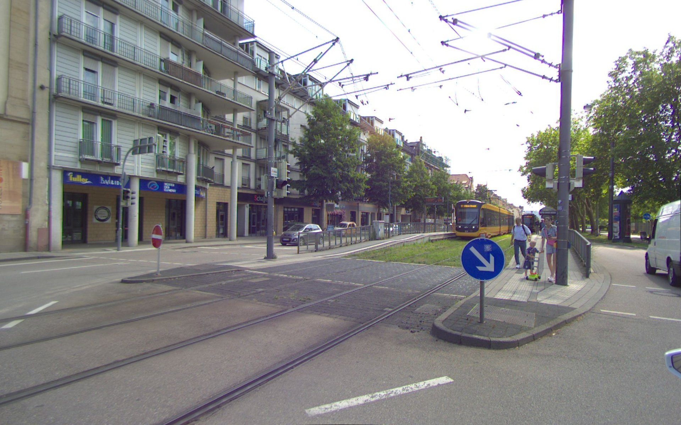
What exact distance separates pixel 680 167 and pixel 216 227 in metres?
50.3

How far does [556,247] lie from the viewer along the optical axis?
29.3 ft

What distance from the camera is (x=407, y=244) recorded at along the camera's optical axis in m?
21.5

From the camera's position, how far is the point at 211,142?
25.6 meters

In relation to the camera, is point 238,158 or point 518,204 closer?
point 518,204

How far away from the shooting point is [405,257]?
14.2 meters

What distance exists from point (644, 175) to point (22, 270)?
175 ft

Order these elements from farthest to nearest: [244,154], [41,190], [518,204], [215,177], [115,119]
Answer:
[244,154] > [215,177] > [115,119] > [41,190] > [518,204]

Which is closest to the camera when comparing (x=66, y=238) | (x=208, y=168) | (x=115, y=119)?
(x=115, y=119)

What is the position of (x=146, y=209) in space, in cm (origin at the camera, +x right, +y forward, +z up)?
(-1381, 2453, 37)

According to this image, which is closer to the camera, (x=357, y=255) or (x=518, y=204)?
(x=518, y=204)

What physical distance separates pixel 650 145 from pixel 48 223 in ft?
161

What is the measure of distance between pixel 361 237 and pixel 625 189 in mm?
34334

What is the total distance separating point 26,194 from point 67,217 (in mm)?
9266

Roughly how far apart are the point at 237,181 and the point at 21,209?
17312 millimetres

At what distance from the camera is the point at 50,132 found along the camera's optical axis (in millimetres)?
16554

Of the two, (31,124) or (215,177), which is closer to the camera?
(31,124)

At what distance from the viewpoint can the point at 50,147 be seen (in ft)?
54.3

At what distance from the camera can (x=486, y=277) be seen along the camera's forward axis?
493 cm

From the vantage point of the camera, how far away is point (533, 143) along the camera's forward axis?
184 ft

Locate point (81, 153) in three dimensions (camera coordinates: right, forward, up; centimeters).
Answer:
(-1301, 1739, 294)

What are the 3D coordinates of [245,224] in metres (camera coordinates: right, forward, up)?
(-9.20, 32.81, -0.85)

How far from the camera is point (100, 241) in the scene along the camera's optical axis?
21955 mm
